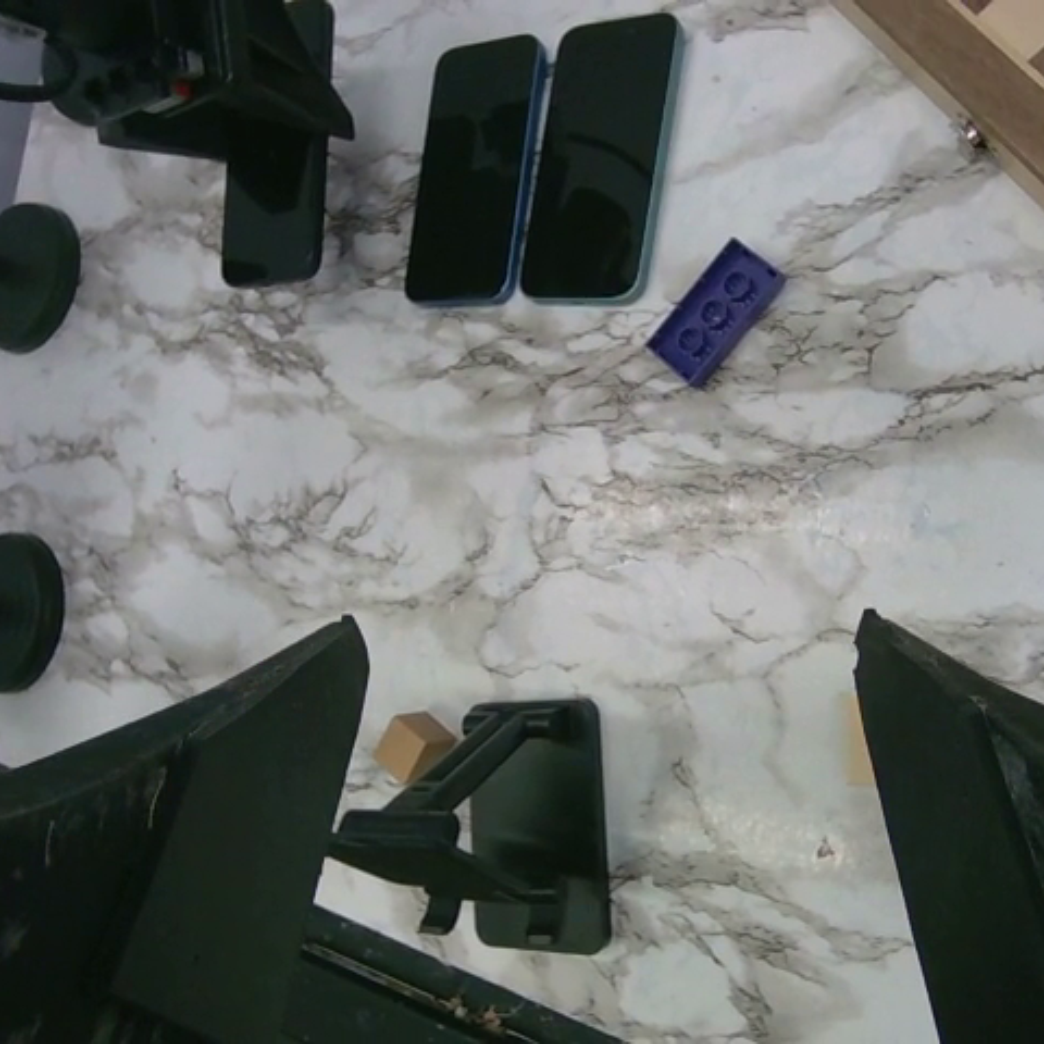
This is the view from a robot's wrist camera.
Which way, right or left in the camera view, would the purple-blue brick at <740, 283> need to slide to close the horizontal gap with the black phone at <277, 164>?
left

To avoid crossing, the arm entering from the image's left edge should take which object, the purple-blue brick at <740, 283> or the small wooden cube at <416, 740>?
the small wooden cube

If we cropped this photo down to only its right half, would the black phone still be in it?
no

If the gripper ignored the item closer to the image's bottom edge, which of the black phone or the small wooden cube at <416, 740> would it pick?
the black phone

